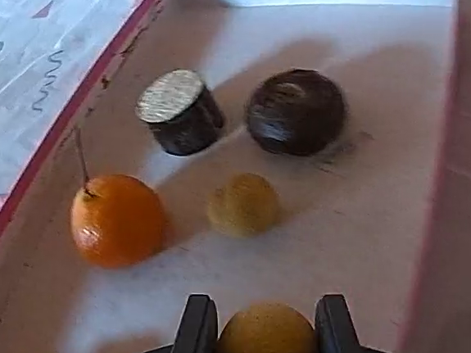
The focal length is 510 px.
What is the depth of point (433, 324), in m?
0.165
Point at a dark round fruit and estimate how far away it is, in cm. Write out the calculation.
Position in the image: (296, 111)
Endpoints: (247, 106), (345, 117)
Apparent span = √((345 − 247)² + (117 − 106)²) = 99 px
Real span ≈ 4.3 cm
Distance = focal length × real span / apparent span = 510 × 4.3 / 99 = 22.2 cm
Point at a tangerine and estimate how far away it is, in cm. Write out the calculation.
Position in the image: (118, 215)
Endpoints: (70, 221), (166, 221)
Apparent span = 166 − 70 = 96 px
Real span ≈ 4.0 cm
Distance = focal length × real span / apparent span = 510 × 4.0 / 96 = 21.2 cm
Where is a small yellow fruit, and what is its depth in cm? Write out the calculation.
Position in the image: (245, 204)
Endpoints: (210, 223), (274, 190)
Apparent span = √((274 − 210)² + (223 − 190)²) = 72 px
Real span ≈ 2.8 cm
Distance = focal length × real span / apparent span = 510 × 2.8 / 72 = 19.8 cm
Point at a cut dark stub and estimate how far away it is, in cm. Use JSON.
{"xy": [182, 111], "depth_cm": 22.2}
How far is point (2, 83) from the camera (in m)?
0.359
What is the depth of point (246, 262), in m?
0.199
